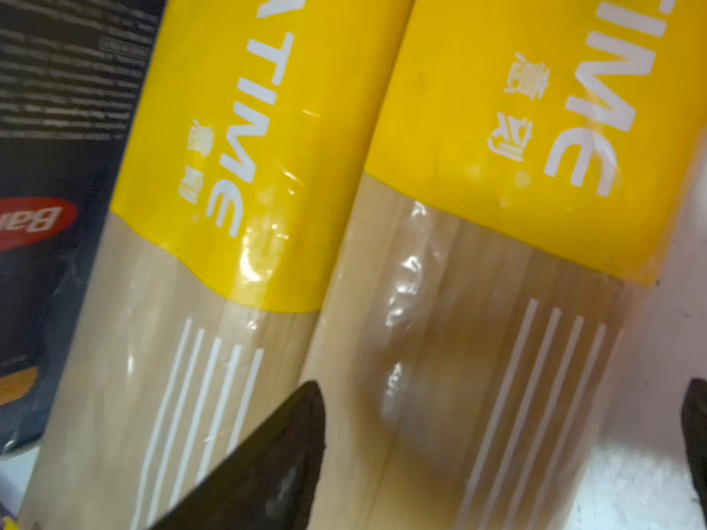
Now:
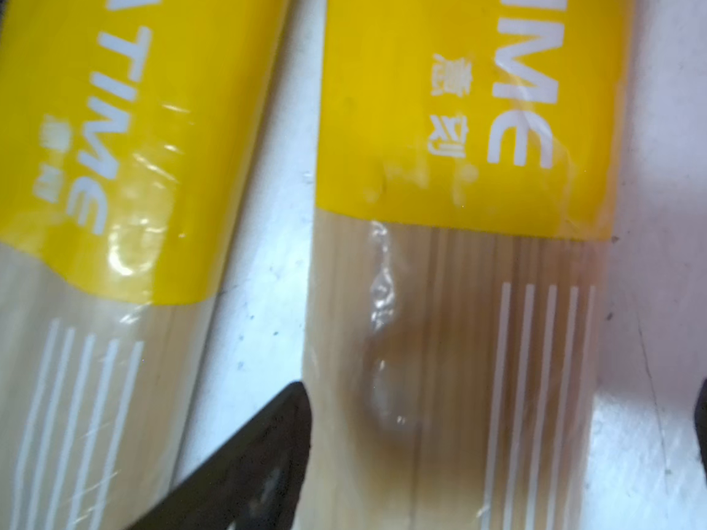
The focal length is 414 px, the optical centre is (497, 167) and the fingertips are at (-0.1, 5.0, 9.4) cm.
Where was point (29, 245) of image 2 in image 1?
[169, 244]
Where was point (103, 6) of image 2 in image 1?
[254, 14]
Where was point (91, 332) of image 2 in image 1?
[218, 335]
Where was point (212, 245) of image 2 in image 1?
[331, 253]
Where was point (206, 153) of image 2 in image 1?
[334, 160]
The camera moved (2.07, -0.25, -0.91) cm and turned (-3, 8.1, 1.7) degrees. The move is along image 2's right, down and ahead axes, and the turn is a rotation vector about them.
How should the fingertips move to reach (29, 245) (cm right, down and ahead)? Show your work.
Match in image 1: (169, 244)
Lens distortion: small
With the camera's turn undone = (169, 244) rotated by (3, -8.1, -1.7) degrees = (68, 243)
Shift in x = 68 - 29 = 39 px
Pixels from centre = 68 - 497 = -429 px
Depth = (focal length × move right - pixels from centre × move ahead) / shift = (414 × 2.07 - (-429) × (-0.91)) / 39 = (856.98 - 390.39) / 39 = 466.59 / 39 = 12.0 cm
Right of the camera ≈ -13.6 cm
Down from the camera ≈ 2.1 cm
From the fingertips = (right, down, depth) - fingertips = (-13.6, 2.1, 12.0) - (-0.1, 5.0, 9.4) = (-13.5, -2.9, 2.6) cm
Would the fingertips close on that exact spot? no
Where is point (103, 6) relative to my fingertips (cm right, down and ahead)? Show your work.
Match in image 1: (254, 14)
Lens distortion: small
With the camera's turn undone = (254, 14) rotated by (3, -8.1, -1.7) degrees = (155, -20)
Shift in x = 155 - 103 = 52 px
Pixels from centre = 155 - 497 = -342 px
Depth = (focal length × move right - pixels from centre × move ahead) / shift = (414 × 2.07 - (-342) × (-0.91)) / 52 = (856.98 - 311.22) / 52 = 545.76 / 52 = 10.5 cm
Right of the camera ≈ -10.0 cm
Down from the camera ≈ -3.9 cm
From the fingertips = (right, down, depth) - fingertips = (-10.0, -3.9, 10.5) - (-0.1, 5.0, 9.4) = (-9.9, -8.9, 1.1) cm
Would the fingertips close on that exact spot? no
